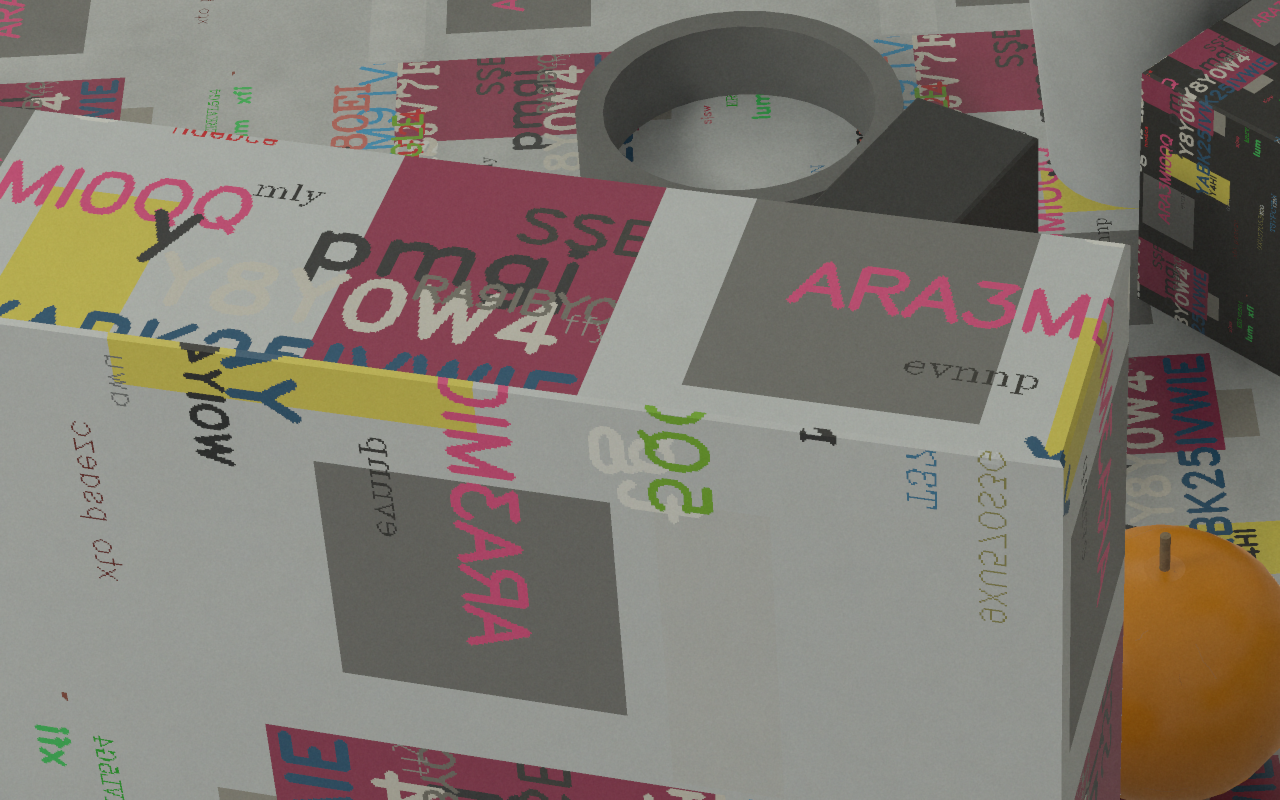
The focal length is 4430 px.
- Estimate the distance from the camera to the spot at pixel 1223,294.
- 116.6cm
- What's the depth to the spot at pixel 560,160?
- 125.7cm
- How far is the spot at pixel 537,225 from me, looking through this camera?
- 75.6cm
